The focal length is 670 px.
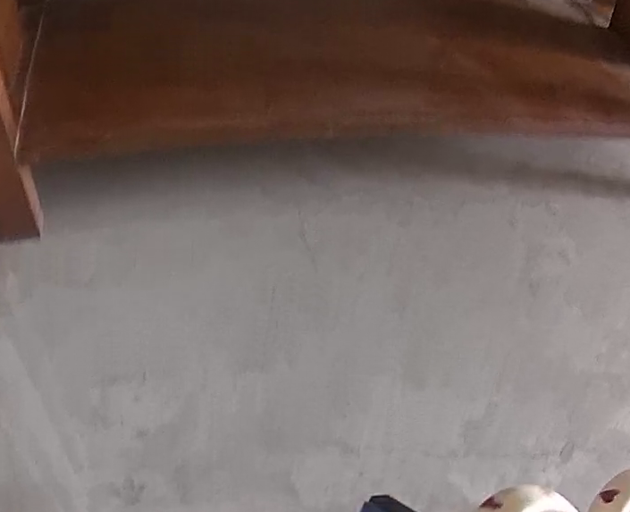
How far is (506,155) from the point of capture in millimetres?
684

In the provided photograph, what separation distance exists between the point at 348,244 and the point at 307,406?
160 mm

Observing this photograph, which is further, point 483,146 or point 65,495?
point 483,146

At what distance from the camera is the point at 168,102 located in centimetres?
52.8

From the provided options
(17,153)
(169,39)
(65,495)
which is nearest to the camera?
(65,495)

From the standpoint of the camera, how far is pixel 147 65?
1.845 feet

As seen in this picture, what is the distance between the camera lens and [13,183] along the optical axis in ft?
1.628

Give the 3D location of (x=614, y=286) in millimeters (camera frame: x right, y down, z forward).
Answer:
(281, 20, 582)

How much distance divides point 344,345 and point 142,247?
0.187 m

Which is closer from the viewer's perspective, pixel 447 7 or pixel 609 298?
pixel 609 298

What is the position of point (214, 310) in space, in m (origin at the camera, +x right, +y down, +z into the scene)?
(-0.077, 0.042, 0.515)

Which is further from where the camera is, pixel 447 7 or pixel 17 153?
pixel 447 7

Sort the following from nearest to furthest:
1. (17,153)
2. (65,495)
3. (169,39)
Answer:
(65,495)
(17,153)
(169,39)

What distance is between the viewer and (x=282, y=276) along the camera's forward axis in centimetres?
54.4

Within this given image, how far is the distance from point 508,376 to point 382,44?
321 mm

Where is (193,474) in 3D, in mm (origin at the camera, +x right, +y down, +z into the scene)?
(-79, 145, 424)

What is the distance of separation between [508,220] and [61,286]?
1.335 feet

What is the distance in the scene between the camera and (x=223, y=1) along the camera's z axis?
64.9cm

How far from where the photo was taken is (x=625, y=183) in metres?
0.685

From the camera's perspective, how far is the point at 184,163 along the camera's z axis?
62.2 centimetres

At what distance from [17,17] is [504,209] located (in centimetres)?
49.1

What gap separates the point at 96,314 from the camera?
1.644 feet

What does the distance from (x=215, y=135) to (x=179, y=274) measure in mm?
116
